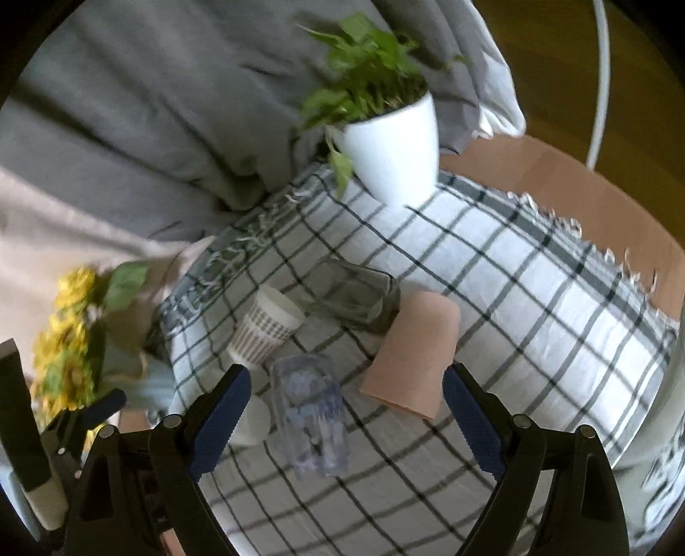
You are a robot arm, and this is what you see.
- Check whether the camera can see a peach cup. (Y/N)
- Y
- does the checked cloth at (514, 274) sit further than 50cm away from the lens
(Y/N)
- N
